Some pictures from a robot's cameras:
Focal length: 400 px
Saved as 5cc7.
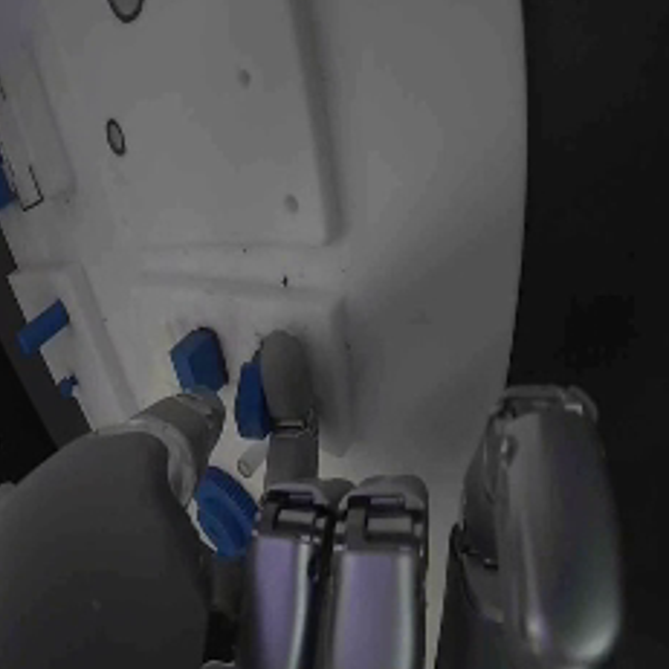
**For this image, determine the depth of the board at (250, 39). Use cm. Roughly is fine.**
Somewhere near 10 cm.

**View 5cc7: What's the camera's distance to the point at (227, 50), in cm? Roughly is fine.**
It's about 10 cm away.

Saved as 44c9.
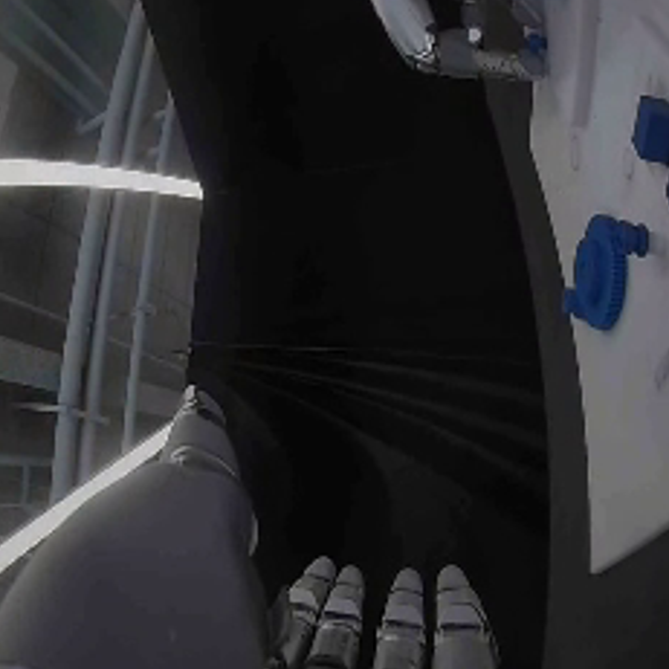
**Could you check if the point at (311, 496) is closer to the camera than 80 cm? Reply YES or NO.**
NO.

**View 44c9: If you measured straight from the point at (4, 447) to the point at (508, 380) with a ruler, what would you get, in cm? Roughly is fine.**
Around 250 cm.

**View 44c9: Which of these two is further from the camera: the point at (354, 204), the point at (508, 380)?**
The more distant is the point at (354, 204).

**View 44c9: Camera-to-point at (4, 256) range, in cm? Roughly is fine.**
Approximately 174 cm.

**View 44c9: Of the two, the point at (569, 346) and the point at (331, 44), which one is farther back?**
Farther: the point at (331, 44)

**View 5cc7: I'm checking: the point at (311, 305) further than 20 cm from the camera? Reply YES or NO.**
NO.

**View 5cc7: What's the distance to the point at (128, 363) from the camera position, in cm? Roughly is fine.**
Around 23 cm.

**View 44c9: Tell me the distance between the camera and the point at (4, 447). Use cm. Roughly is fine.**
167 cm, roughly.

